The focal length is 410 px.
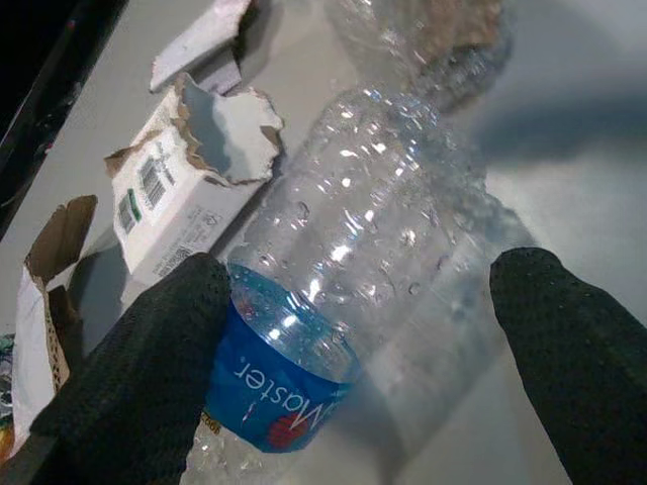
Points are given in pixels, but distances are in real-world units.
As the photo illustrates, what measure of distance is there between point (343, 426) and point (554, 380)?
0.211 feet

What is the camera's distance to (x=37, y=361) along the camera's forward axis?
0.668 feet

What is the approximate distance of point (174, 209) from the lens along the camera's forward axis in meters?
0.16

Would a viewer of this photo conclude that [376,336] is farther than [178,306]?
Yes

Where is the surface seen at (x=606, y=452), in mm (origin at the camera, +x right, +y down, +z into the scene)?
(42, 32, 61)

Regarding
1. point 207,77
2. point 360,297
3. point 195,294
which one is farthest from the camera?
point 207,77

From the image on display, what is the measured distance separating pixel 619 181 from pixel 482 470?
72 millimetres

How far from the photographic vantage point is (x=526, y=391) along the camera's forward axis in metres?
0.08

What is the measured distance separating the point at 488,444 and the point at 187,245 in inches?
5.32

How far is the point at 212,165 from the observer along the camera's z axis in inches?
7.50

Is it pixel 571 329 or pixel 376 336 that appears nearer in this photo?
pixel 571 329

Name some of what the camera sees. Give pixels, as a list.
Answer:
- crushed clear plastic bottle [374,254]

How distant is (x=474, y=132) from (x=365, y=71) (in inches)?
2.31

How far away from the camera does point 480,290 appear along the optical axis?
108 millimetres

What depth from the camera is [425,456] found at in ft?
0.33

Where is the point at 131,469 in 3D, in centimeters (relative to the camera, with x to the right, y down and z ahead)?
(-2.9, 3.4, 6.0)

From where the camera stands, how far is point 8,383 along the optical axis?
0.768ft

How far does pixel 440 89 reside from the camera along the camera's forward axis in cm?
13.1
